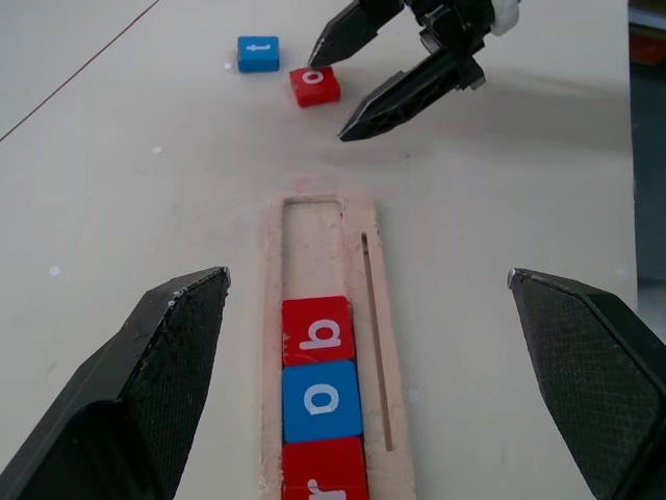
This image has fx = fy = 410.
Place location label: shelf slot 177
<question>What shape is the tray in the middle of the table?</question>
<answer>It is a long, narrow rectangle with slightly rounded corners.</answer>
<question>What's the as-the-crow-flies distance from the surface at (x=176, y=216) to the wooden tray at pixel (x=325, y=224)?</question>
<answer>8.2 centimeters</answer>
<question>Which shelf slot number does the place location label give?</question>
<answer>Shelf slot 177</answer>
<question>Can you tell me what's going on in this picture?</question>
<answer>A wrist or gripper camera looks down on a pale tabletop where a narrow tray holds red and blue letter blocks, while another black gripper reaches toward two more blocks.</answer>
